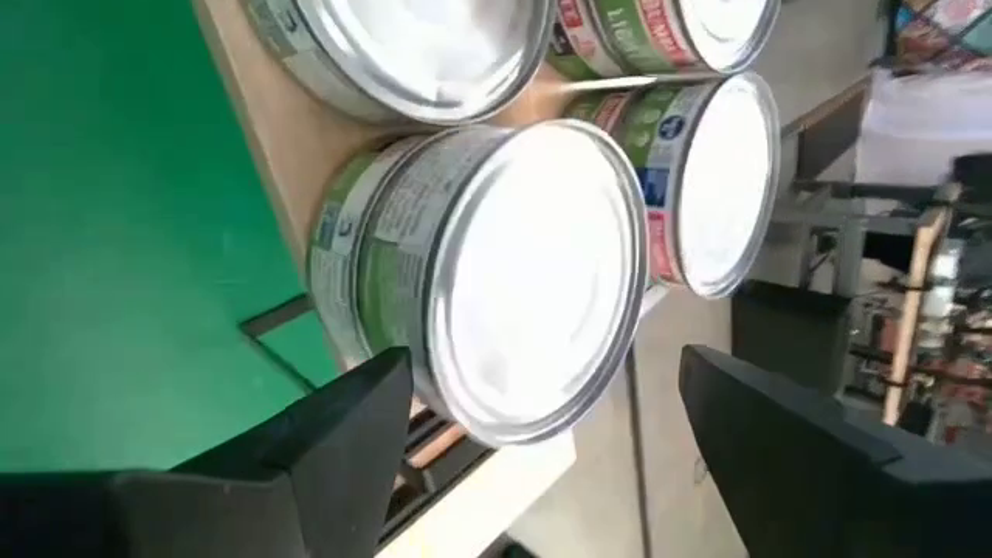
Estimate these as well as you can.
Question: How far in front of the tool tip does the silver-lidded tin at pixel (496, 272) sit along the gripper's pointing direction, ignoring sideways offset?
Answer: About 2.6 cm

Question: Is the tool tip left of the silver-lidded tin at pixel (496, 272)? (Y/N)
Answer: N

